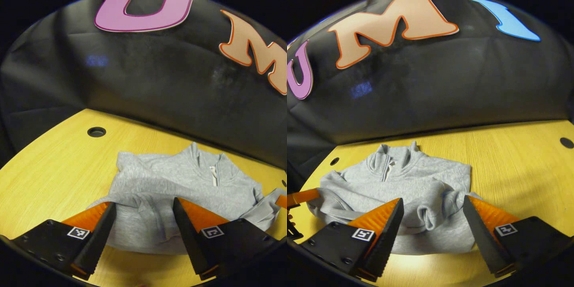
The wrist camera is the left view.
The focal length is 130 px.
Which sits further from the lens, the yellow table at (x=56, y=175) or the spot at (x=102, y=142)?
spot at (x=102, y=142)

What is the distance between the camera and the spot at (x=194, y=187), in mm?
228

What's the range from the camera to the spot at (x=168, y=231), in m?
0.124

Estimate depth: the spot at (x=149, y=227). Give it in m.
0.128

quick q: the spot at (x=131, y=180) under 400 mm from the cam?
Yes.

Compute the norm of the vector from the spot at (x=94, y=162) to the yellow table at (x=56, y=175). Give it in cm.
8.3

